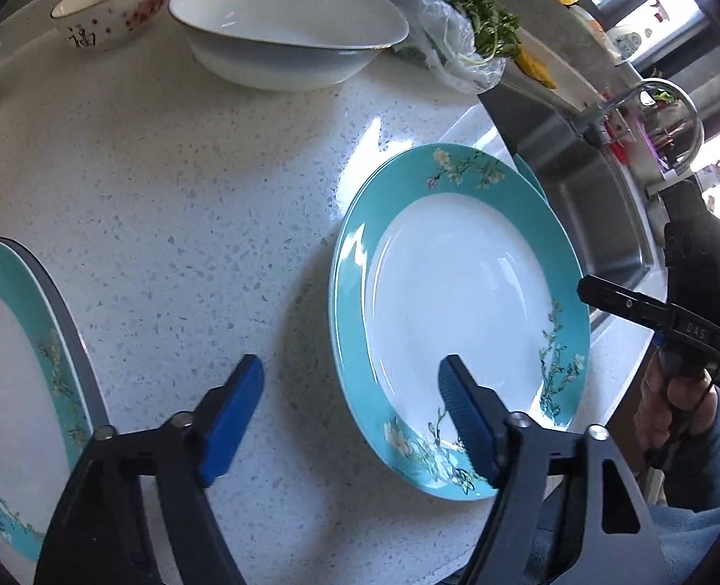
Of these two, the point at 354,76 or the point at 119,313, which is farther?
the point at 354,76

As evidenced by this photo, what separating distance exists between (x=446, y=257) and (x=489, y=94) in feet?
1.285

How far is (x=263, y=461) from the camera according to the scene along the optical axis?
4.05 inches

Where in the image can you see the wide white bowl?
(289, 27)

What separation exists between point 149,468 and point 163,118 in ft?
0.557

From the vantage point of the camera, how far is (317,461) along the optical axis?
4.33 inches

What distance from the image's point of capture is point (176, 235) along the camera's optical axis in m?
0.111

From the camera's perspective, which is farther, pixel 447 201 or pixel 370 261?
pixel 447 201

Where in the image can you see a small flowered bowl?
(110,12)

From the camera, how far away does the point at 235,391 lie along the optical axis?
80 millimetres

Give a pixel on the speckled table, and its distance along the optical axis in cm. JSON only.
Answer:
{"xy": [192, 191], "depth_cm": 11.8}

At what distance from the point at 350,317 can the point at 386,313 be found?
0.032 meters

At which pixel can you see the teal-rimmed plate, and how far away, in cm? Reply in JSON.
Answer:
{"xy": [456, 305], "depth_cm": 15.1}

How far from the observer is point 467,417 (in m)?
0.078

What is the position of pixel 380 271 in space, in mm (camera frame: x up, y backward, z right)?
(10, -136, 10)

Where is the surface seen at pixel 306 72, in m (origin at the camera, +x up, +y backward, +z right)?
(0.119, -0.125, -0.028)

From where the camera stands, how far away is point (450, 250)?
157 mm

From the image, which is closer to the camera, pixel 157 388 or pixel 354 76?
pixel 157 388

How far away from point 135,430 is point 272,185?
0.130 m

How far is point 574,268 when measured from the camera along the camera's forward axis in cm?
17.2

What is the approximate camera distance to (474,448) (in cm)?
7.1
